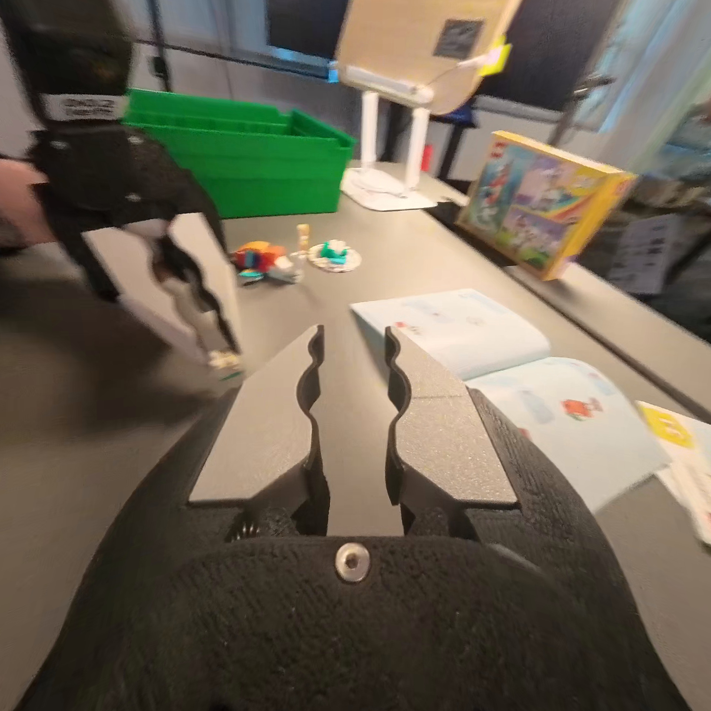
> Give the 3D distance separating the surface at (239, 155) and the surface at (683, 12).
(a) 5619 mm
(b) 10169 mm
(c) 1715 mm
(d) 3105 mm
(a) 5619 mm
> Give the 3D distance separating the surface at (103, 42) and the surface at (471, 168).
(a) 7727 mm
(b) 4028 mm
(b) 4028 mm
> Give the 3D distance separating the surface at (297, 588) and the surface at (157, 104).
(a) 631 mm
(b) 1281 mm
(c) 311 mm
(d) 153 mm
(a) 631 mm
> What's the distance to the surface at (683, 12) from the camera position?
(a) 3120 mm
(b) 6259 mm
(a) 3120 mm
